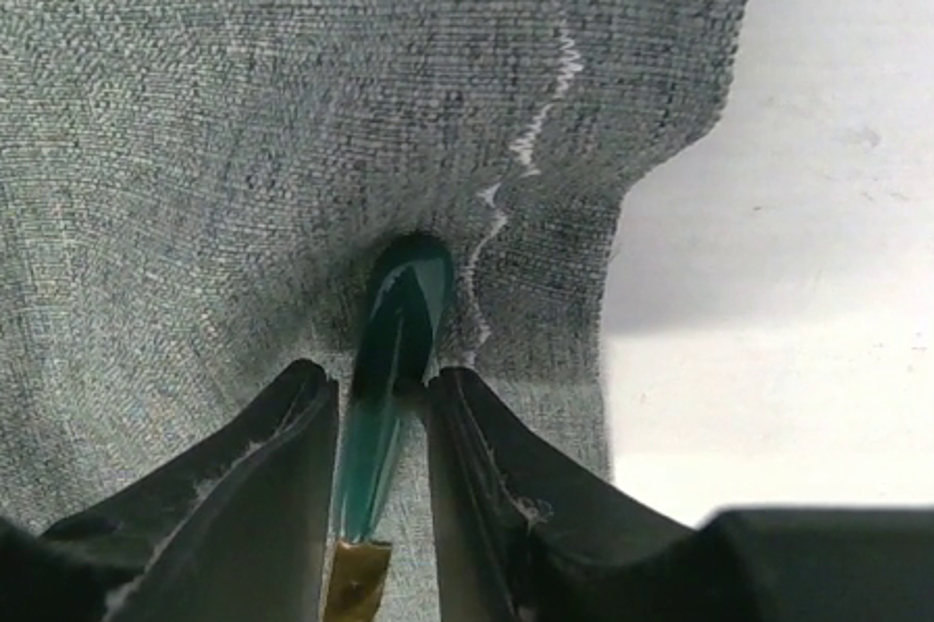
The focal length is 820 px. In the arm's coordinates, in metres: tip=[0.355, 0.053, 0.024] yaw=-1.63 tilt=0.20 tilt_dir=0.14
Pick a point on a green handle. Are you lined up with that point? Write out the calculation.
Green handle: pixel (400, 315)
Spot straight below the gripper: (380, 378)
Offset right in the image ≈ 0.004 m
Offset up in the image ≈ 0.019 m
Image right, in the arm's axes = (cos(yaw), sin(yaw)) = (cos(-1.63), sin(-1.63)) = (-0.059, -0.998)
Image up, in the arm's axes = (-sin(yaw), cos(yaw)) = (0.998, -0.059)
Move = offset right * image right + offset up * image up = 0.004 * (-0.059, -0.998) + 0.019 * (0.998, -0.059) = (0.019, -0.005) m
Goal = tip + move = (0.355, 0.053) + (0.019, -0.005) = (0.374, 0.048) m
Distance to move = sqrt(0.019^2 + (-0.005)^2) = 0.01965 m
Lined up (within 0.02 m)? 0.01965 < 0.02, so yes
